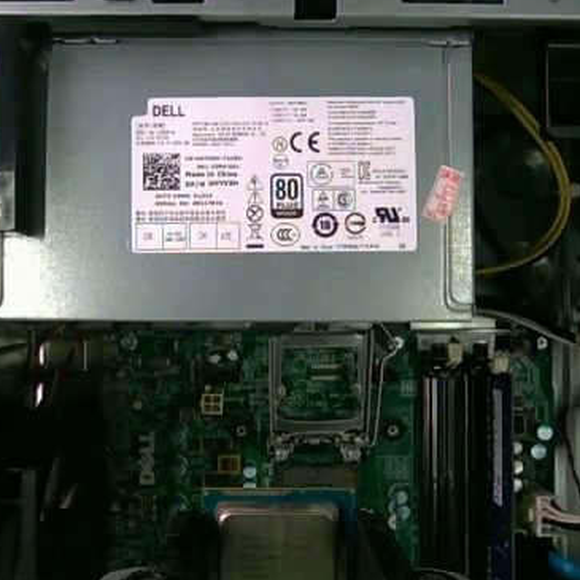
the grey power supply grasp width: 77 millimeters
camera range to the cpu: 151 millimeters
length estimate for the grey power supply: 116 millimeters
